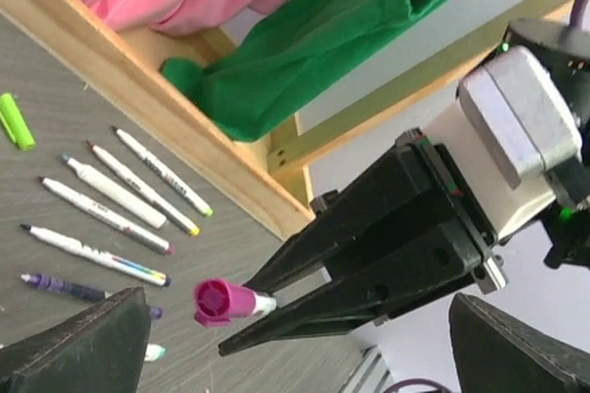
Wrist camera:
What lateral offset do the fingertips have to make up to be aligned with the purple-capped pen at (43, 281)?
17.0 centimetres to the left
Looking at the image, how far left or right of the fingertips is the magenta cap at (222, 300)?
2.2 centimetres to the left
How far is the white pen at (85, 172) from the end effector fingertips?
33.1 centimetres
How far ahead along the tool axis is the purple-capped pen at (43, 281) from the TCP?
11.6 centimetres
